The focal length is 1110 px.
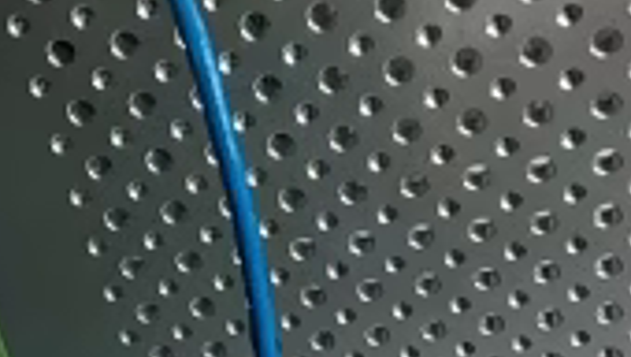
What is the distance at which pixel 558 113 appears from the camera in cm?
34.3

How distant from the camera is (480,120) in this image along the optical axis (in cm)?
35.0

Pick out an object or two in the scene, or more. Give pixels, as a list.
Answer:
- blue cable (224, 150)

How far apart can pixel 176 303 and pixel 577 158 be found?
5.68 inches

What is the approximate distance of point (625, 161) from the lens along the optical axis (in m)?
0.35

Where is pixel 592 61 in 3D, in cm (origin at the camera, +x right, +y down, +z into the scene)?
(8.1, -3.4, 33.4)

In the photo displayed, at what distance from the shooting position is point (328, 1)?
0.33 m

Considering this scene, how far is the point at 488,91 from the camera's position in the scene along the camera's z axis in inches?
13.43

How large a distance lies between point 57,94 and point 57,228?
0.05m

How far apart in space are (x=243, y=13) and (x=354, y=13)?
32mm

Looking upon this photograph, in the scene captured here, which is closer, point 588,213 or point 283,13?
point 283,13

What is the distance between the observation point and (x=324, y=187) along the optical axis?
362 millimetres

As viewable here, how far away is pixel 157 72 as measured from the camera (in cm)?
34.4

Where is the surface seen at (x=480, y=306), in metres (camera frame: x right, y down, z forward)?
(0.057, 0.044, 0.383)

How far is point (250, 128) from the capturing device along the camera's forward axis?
35.2 centimetres

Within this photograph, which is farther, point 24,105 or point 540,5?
point 24,105

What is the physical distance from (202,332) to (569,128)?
146 mm
